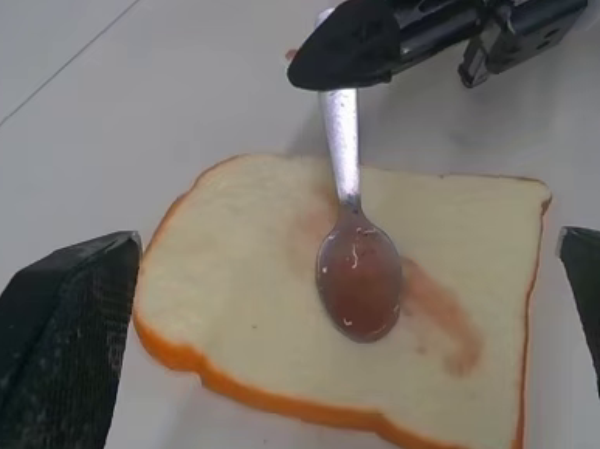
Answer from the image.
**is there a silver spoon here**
yes

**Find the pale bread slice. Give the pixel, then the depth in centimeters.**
<425, 316>, 20.8 centimeters

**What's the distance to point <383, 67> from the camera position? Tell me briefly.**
The range from the camera to point <383, 67> is 22.1 centimeters.

